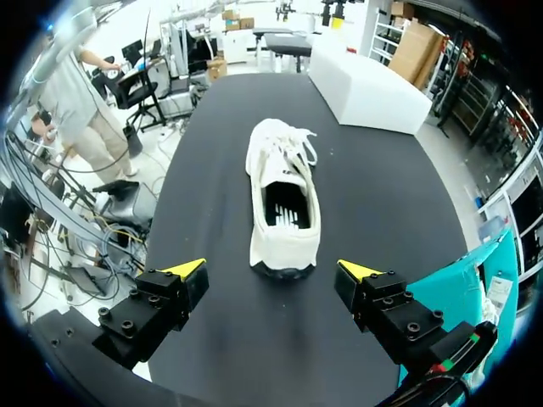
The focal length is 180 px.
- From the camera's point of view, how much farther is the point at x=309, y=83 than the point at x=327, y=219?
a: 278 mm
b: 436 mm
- a
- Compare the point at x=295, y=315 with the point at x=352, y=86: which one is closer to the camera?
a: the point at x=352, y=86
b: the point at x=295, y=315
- b
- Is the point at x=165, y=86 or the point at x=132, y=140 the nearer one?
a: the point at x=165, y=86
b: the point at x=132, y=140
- b
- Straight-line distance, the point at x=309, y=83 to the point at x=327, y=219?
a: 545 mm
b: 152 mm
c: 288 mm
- a
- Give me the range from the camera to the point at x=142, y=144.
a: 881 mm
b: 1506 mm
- b
